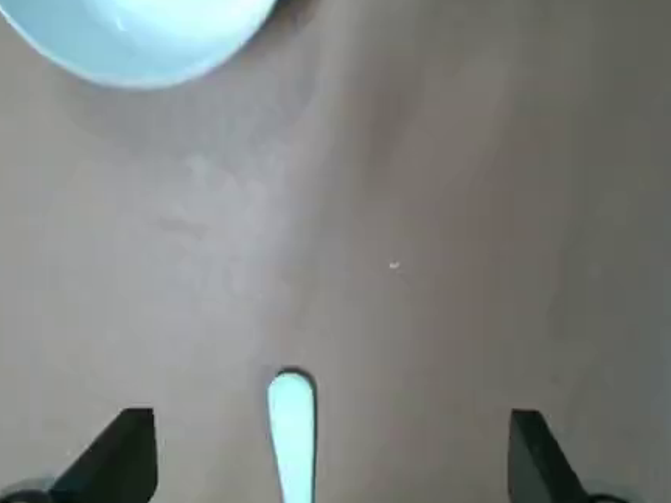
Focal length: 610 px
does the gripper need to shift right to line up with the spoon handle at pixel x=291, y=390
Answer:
No.
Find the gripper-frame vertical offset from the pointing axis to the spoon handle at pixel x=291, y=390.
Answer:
Down: 5.6 cm.
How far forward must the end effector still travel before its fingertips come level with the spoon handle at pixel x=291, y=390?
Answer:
15.2 cm.
